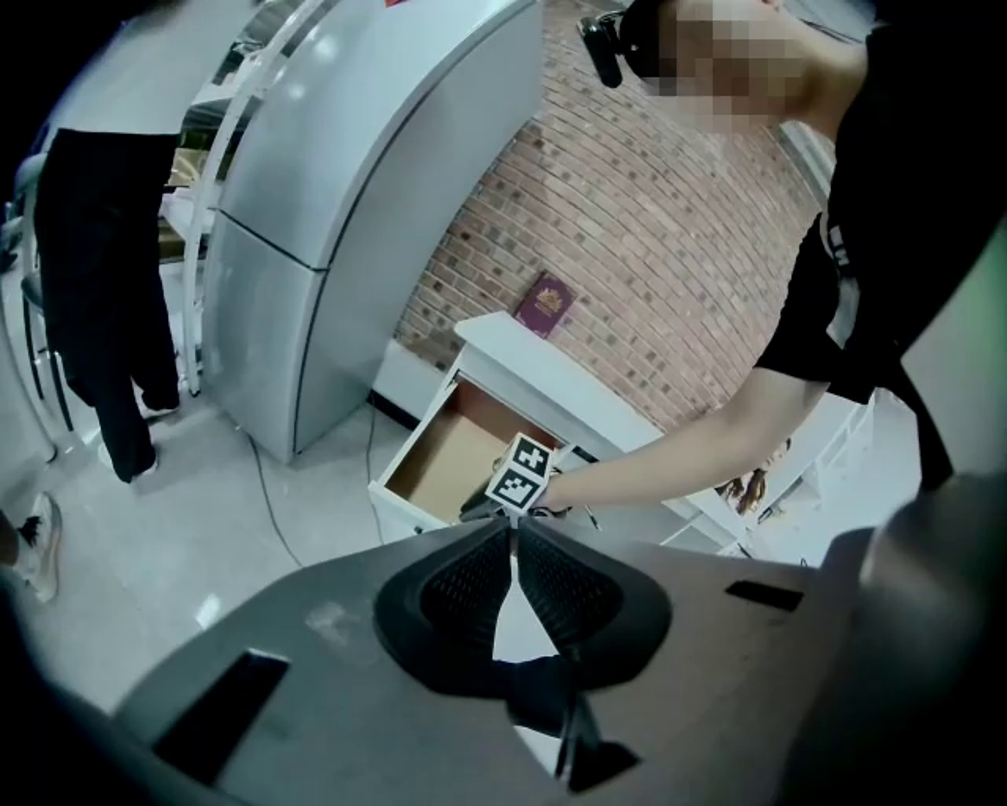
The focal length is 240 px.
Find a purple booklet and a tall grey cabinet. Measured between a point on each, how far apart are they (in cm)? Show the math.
Purple booklet: at (543, 301), depth: about 83.8 cm
Tall grey cabinet: at (348, 203), depth: about 31.3 cm
Offset across the image: about 42.6 cm
Depth offset = 83.8 - 31.3 = 52.5 cm
Distance = sqrt(offset across the image^2 + depth offset^2) = sqrt(42.6^2 + 52.5^2) = 67.6 cm
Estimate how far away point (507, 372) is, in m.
0.424
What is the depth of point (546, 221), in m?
0.747
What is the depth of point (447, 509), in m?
0.466
